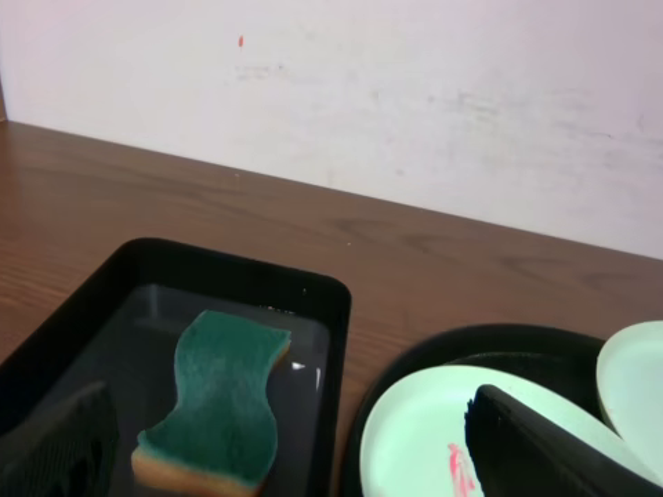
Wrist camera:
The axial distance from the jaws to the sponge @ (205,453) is 8.9 cm.
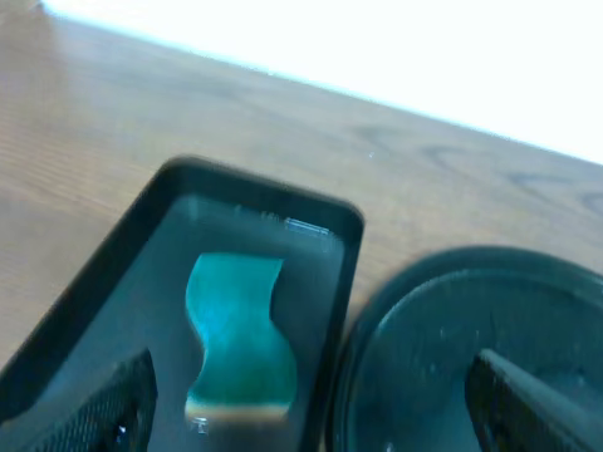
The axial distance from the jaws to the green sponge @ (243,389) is 11.4 cm.
